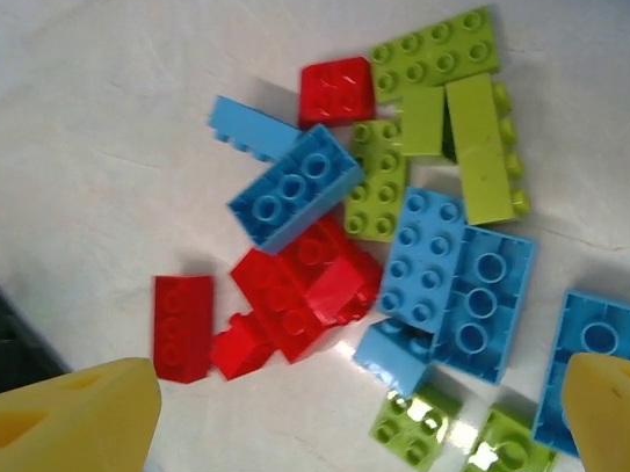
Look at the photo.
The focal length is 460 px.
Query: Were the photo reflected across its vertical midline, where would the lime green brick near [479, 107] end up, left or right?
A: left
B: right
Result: A: left
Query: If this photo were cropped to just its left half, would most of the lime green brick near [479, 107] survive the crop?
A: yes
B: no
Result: B: no
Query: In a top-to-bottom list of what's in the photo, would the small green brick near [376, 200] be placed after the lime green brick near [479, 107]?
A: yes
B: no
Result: A: yes
